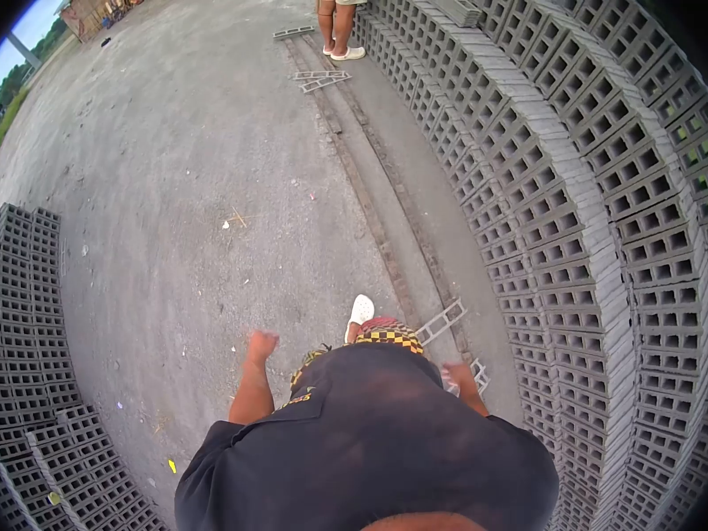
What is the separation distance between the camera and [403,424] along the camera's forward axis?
0.20m

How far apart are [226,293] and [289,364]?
522 mm

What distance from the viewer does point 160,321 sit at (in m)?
1.35

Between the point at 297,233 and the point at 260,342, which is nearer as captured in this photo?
the point at 260,342

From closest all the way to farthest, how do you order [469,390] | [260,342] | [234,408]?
[234,408], [469,390], [260,342]

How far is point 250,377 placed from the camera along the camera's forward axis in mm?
503

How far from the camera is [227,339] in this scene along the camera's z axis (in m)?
1.34

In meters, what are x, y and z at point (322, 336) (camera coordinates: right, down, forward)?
(-0.160, 0.358, 1.345)

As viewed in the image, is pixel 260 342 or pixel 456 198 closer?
pixel 260 342

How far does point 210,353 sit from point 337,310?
0.77 m

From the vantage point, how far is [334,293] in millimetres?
1393

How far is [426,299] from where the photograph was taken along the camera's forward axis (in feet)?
4.55

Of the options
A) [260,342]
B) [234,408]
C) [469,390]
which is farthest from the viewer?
[260,342]

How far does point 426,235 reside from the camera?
144.6cm

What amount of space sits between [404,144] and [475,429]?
1.66 meters

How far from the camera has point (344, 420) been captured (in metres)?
0.21

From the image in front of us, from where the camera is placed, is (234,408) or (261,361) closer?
(234,408)

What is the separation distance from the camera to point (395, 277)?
138.3cm

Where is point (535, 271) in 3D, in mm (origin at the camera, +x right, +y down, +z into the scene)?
(821, 14, 1030)

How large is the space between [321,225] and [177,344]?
1112mm

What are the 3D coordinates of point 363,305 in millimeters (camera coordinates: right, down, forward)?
(50, 197, 1346)

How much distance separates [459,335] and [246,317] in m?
1.16

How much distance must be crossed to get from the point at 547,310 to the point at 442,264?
0.62m
